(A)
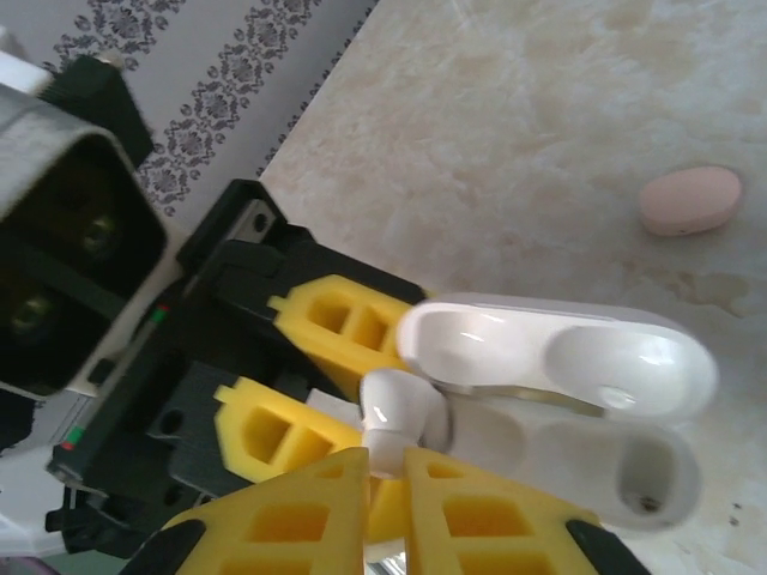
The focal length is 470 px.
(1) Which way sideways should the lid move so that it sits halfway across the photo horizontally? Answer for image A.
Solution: left
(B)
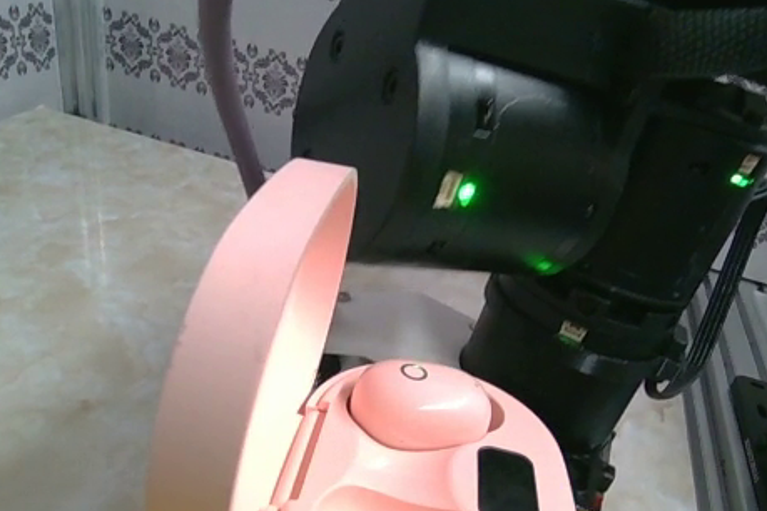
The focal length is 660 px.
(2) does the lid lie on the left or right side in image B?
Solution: left
